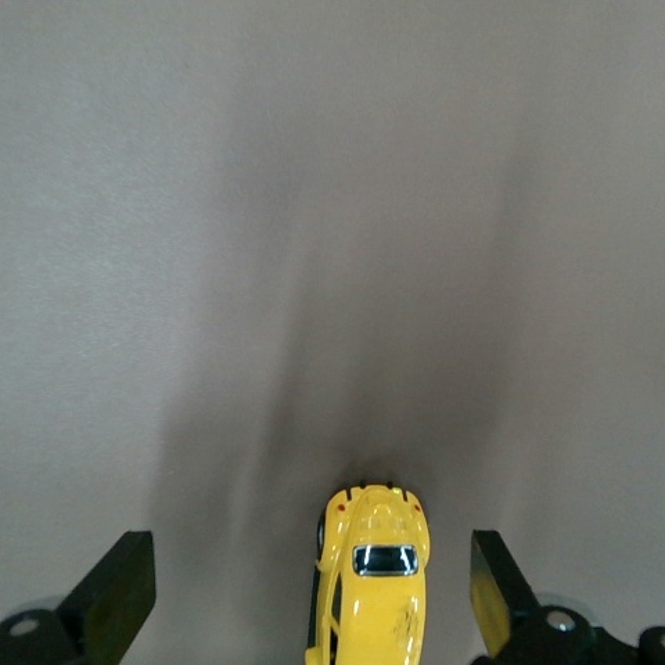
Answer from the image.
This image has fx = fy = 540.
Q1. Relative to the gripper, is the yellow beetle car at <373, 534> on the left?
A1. Nope

